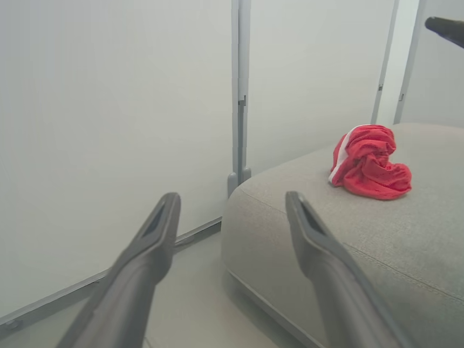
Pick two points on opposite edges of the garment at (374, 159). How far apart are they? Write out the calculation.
True span ≈ 13.3 cm
Edge pixels: (367, 195), (381, 126)
Span in the image = sqrt((381 - 367)^2 + (195 - 126)^2) = 70 px
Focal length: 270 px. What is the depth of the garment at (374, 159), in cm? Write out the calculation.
Depth = focal length * true span / span in the image = 270 * 13.3 / 70 = 51.3 cm
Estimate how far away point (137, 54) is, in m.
0.608
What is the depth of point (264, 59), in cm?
89.8
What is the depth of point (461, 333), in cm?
30.5
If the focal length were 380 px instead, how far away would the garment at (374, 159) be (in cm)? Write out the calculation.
Depth = focal length * true span / span in the image = 380 * 13.3 / 70 = 72.2 cm
